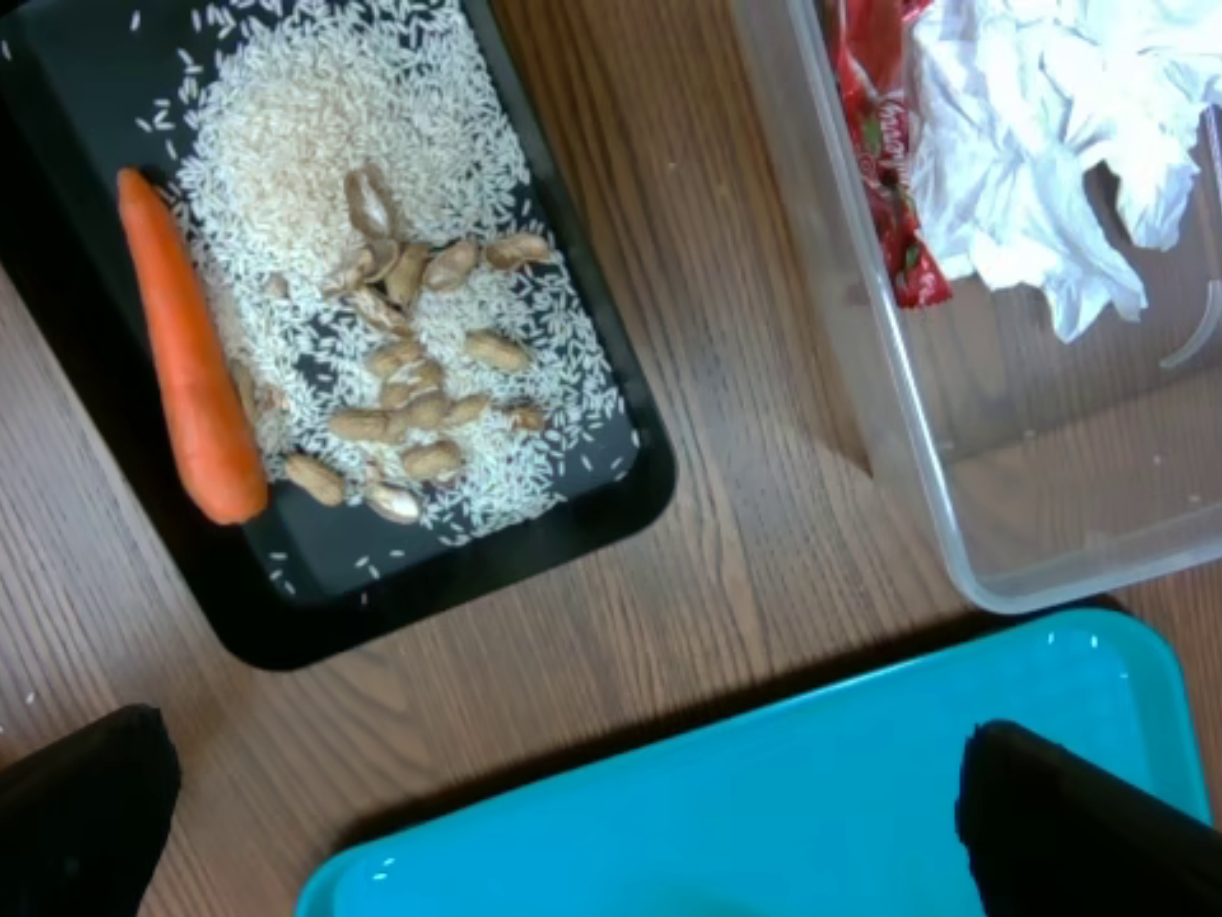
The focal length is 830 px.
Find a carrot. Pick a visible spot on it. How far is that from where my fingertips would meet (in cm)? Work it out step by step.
Where the fingertips would meet: at (563, 754), depth ≈ 9.5 cm
Carrot: at (215, 444), depth ≈ 30.8 cm
Ahead = object depth − fingertip depth = 30.8 − 9.5 = 21.3 cm
Right of the fingertips ≈ -13.3 cm
Down from the fingertips ≈ -4.0 cm
Total distance = √(ahead² + right² + down²) = √(21.3² + (-13.3)² + (-4.0)²) = 25.4 cm
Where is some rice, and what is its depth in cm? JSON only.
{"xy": [350, 87], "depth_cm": 29.6}
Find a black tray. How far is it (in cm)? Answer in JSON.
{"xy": [294, 602], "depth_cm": 35.2}
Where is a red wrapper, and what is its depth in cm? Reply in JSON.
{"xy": [882, 138], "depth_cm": 27.1}
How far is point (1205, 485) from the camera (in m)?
0.354
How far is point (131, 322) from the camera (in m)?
0.317
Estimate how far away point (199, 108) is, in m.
0.297
